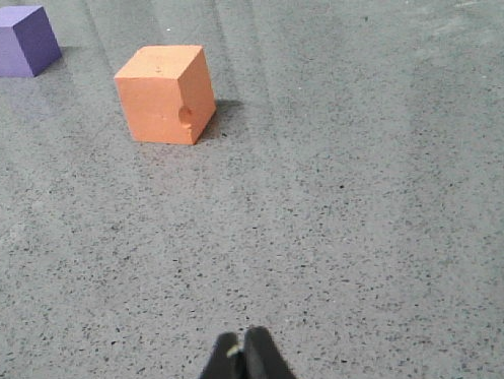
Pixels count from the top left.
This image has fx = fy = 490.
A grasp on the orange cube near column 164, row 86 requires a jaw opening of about 78mm.
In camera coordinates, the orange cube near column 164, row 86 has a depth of 393mm.
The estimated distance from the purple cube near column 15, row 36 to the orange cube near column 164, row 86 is 275mm.
